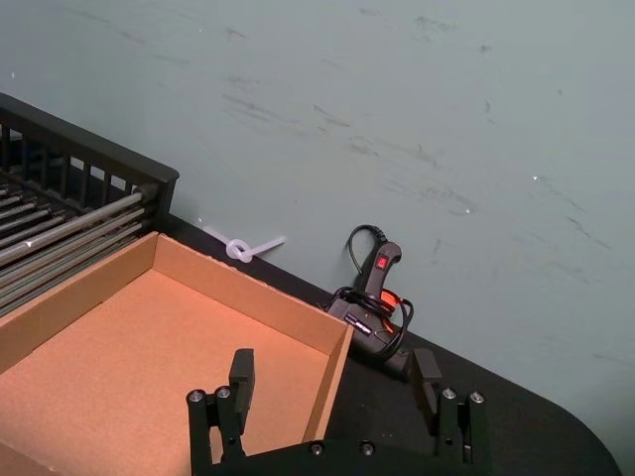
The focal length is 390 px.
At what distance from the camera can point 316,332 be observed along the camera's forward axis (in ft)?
1.154

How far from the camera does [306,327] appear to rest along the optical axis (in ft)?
1.158

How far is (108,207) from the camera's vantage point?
297mm

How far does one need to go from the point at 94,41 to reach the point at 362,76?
12.01 inches

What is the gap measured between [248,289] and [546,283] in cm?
28.1

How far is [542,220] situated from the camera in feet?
1.153

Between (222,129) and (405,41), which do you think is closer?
(405,41)

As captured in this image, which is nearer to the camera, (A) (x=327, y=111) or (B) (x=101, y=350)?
(B) (x=101, y=350)

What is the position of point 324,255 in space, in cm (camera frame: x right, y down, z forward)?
(0.6, 1.3, 43.2)

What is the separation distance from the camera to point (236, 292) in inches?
14.17

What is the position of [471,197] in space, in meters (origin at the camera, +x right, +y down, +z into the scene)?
(0.142, -0.043, 0.364)

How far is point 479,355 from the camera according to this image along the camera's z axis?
0.420 metres

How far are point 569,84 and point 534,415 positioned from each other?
310mm

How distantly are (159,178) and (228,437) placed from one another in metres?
0.266

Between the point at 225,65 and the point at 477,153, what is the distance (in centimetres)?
26.0

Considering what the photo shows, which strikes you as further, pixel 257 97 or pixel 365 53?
pixel 257 97

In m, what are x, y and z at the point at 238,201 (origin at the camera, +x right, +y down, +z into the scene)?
(-0.092, -0.048, 0.442)

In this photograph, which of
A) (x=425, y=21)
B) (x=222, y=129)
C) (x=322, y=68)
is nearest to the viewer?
(x=425, y=21)

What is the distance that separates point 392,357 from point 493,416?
116 millimetres

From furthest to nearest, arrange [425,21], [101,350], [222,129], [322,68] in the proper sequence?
[222,129] > [322,68] > [425,21] > [101,350]

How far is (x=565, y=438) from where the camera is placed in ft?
1.224

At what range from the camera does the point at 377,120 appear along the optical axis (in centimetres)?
36.6

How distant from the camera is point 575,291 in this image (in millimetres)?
364
